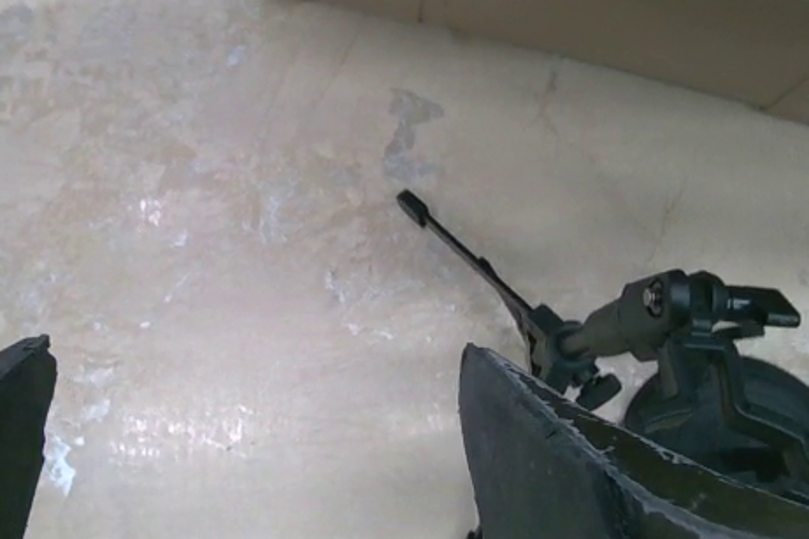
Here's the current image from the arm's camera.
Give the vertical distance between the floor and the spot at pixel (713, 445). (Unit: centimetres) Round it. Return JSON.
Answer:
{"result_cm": 20}
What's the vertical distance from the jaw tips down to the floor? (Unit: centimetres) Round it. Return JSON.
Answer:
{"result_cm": 26}
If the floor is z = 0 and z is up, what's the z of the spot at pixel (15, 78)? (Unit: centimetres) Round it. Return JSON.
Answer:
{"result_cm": 0}
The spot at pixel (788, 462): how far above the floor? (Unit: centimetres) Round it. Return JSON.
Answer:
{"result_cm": 21}
